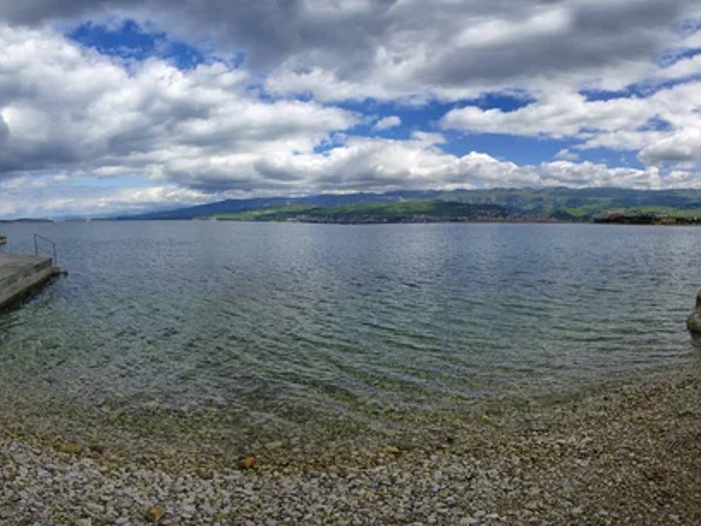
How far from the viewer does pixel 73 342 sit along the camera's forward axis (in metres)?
25.4

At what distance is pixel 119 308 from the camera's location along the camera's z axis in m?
35.6

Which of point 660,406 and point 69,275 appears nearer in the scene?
point 660,406

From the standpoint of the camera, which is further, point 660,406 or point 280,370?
point 280,370

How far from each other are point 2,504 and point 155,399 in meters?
7.99

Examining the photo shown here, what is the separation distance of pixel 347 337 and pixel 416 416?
11.0 meters

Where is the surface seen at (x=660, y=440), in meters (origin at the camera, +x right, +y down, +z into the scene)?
(7.51, 4.32, 12.79)

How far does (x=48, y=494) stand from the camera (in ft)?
32.3

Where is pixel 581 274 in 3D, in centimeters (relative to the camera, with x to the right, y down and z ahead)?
(2458, 121, 5593)

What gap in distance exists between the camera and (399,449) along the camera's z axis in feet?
44.1

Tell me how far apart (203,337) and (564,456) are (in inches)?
761

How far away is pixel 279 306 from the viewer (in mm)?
35973

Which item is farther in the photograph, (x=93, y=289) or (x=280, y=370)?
(x=93, y=289)

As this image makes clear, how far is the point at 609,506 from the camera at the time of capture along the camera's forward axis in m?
9.76

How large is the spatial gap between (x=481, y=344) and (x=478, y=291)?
61.4ft

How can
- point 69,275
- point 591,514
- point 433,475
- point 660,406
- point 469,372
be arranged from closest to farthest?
point 591,514 → point 433,475 → point 660,406 → point 469,372 → point 69,275

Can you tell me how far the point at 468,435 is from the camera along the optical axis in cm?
1439

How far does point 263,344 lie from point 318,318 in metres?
6.89

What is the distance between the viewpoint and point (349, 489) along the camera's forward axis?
35.6ft

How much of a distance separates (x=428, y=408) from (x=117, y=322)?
71.5ft

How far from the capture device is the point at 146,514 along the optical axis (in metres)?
9.32

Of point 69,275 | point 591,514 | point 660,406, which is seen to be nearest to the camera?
point 591,514

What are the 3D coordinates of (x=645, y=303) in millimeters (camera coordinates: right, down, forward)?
(20501, 2830, 36721)
